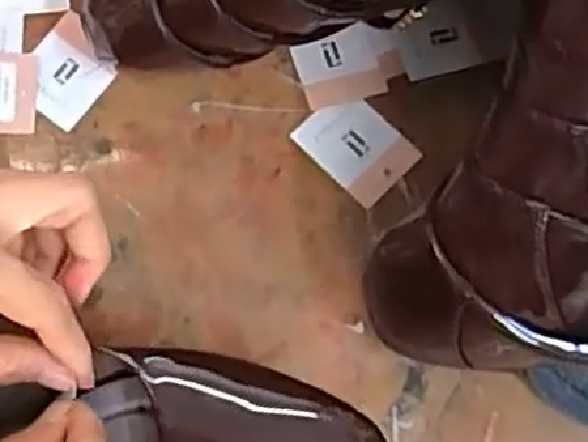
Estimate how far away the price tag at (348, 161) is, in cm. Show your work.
Endpoints: (313, 112), (393, 187)
True size ≈ 5.2 cm
Apparent size = sqrt((393 - 313)^2 + (187 - 112)^2) = 110 px
Focal length ≈ 890 px
Depth = focal length * true size / apparent size = 890 * 5.2 / 110 = 42.1 cm
